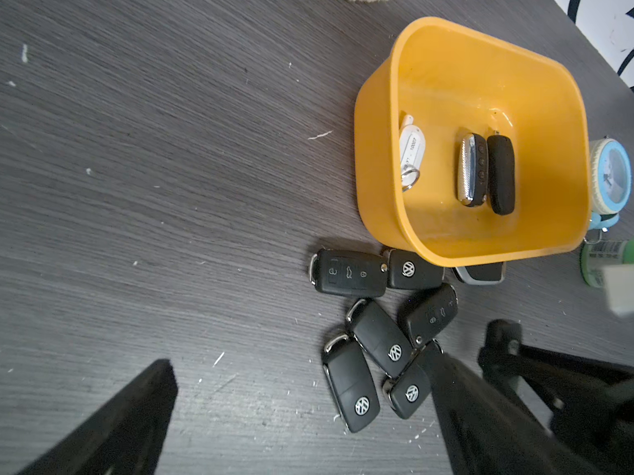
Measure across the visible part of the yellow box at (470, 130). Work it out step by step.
Physical size ≈ 16.7 cm
Opposite edges: (467, 28), (475, 264)
Size in the image = √((475 − 467)² + (264 − 28)²) = 236 px
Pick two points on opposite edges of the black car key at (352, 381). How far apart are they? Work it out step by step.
Physical size ≈ 3.4 cm
Opposite edges: (331, 389), (370, 375)
Size in the image = √((370 − 331)² + (389 − 375)²) = 41 px
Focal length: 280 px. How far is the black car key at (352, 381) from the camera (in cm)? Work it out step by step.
Depth = focal length × physical size / size in the image = 280 × 3.4 / 41 = 23.2 cm
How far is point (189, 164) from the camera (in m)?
0.189
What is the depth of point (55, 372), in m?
0.155
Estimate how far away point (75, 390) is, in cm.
15.8
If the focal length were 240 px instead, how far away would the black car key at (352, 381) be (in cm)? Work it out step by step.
Depth = focal length × physical size / size in the image = 240 × 3.4 / 41 = 19.9 cm
